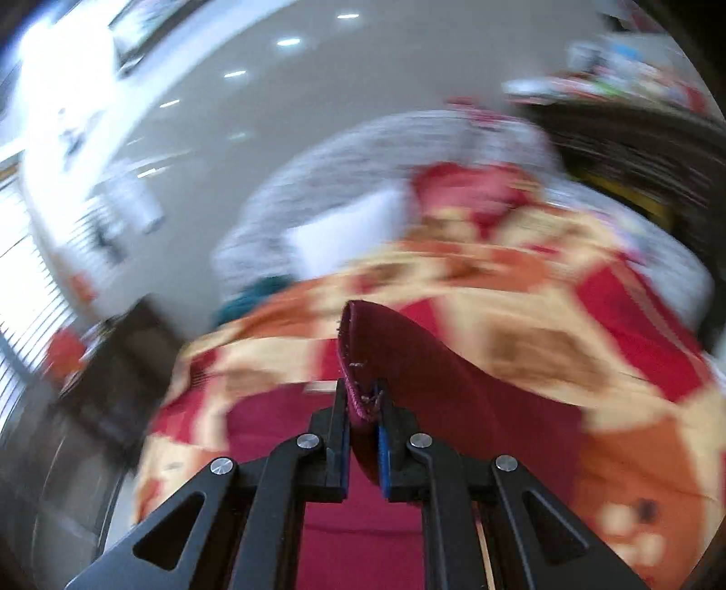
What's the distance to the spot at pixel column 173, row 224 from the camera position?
1.208 m.
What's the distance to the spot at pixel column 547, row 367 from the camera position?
0.319 m.
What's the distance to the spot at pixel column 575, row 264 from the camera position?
0.381 m.
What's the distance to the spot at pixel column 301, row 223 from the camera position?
0.887 m.
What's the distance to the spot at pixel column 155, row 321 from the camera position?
1.549 m.
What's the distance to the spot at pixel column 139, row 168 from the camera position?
1.007 m.
